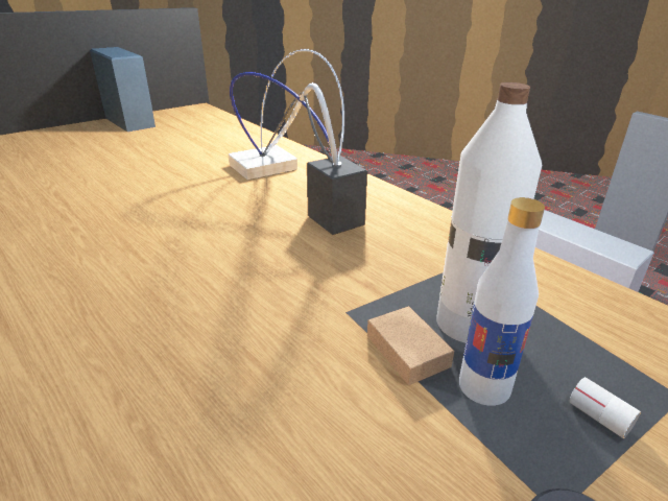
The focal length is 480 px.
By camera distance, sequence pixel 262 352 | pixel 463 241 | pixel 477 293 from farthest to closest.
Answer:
pixel 262 352 > pixel 463 241 > pixel 477 293

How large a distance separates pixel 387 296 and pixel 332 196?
20.8 centimetres

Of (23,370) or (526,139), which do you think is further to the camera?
(23,370)

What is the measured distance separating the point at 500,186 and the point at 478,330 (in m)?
0.151

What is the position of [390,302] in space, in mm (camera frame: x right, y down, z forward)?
(81, 73, 679)

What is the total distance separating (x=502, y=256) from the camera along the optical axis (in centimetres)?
44.8

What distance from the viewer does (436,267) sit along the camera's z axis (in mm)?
756

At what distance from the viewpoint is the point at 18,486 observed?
452mm

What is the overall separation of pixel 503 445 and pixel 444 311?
183 millimetres

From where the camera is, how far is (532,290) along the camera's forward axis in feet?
1.477

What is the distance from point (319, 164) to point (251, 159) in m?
0.284

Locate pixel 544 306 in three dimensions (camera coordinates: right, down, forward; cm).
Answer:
(30.2, 8.0, 67.1)

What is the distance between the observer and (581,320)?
2.109ft

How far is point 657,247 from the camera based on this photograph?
233.9 centimetres

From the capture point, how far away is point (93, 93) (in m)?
1.346

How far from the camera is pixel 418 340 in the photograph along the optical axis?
22.44 inches

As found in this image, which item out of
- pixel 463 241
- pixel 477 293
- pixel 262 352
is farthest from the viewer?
pixel 262 352

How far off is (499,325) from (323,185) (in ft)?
1.438

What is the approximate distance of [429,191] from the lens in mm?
2893

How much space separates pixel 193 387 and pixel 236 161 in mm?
623

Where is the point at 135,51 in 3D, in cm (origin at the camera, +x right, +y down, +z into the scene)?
(-54.1, -54.4, 136.9)
